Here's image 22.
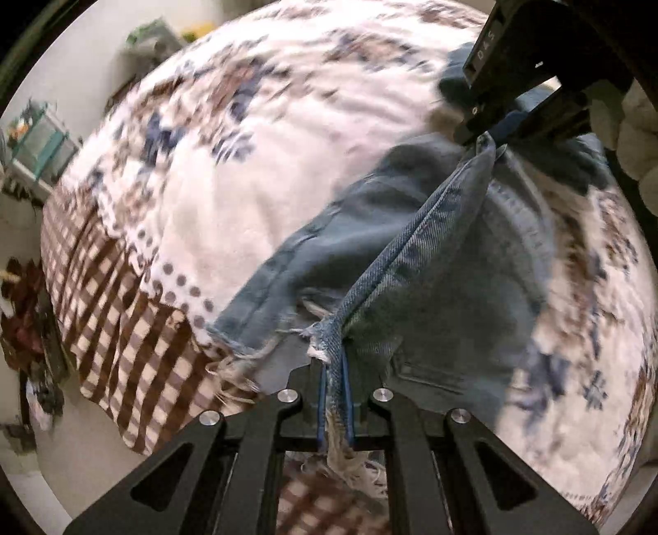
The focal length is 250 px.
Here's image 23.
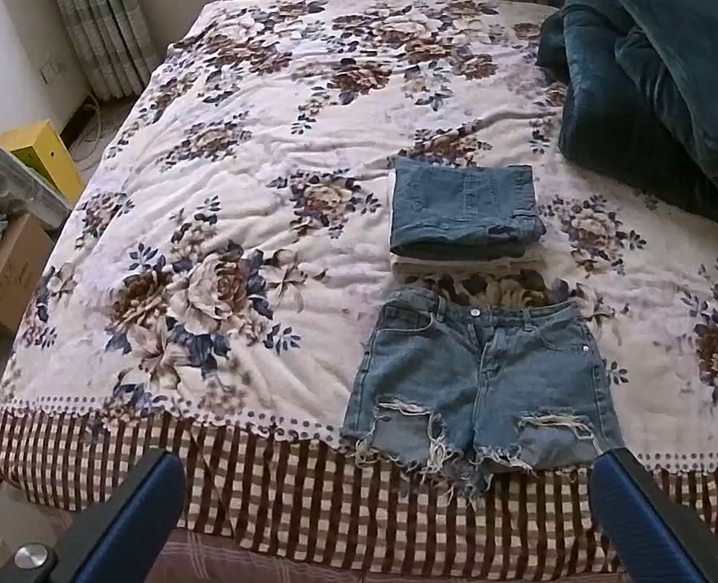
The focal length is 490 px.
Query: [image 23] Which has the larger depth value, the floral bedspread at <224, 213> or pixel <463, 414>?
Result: floral bedspread at <224, 213>
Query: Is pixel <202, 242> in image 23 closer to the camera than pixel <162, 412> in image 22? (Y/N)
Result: N
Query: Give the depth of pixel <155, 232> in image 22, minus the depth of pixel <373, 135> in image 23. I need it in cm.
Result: -87.6
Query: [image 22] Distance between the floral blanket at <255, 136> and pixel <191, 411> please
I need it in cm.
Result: 38.6
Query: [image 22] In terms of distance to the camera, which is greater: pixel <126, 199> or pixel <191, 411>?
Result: pixel <126, 199>
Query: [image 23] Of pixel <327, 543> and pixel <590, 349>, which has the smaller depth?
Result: pixel <327, 543>
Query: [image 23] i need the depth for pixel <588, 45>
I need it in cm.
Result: 106.6
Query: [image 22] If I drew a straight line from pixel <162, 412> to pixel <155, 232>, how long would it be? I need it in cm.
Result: 24.3
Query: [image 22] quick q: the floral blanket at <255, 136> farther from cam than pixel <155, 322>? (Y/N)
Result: Y
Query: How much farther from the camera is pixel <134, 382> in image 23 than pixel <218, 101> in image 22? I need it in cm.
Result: 47.8
